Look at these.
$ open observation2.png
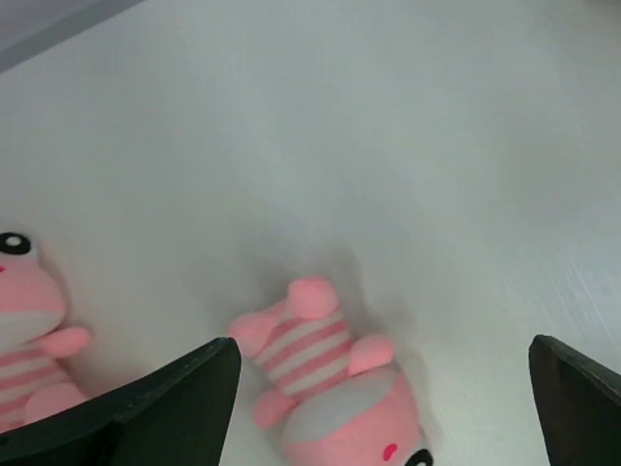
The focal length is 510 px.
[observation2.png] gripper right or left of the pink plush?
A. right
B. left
A. right
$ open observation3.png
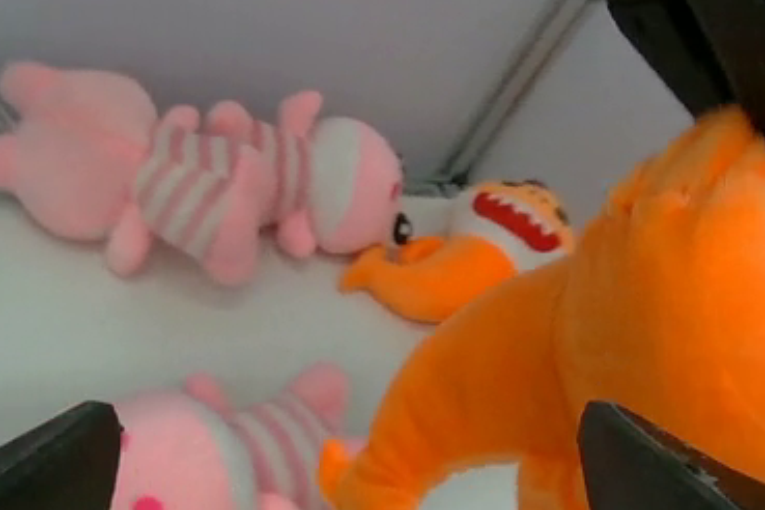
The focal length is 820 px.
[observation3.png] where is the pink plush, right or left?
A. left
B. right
A. left
